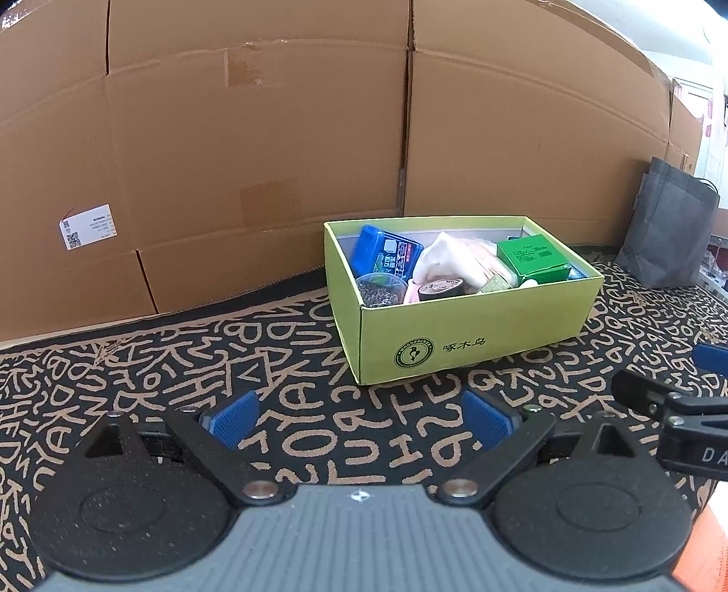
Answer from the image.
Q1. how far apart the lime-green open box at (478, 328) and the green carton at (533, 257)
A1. 11.7 centimeters

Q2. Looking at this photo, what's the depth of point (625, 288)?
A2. 52.7 centimeters

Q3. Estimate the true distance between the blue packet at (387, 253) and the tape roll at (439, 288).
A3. 6.9 centimeters

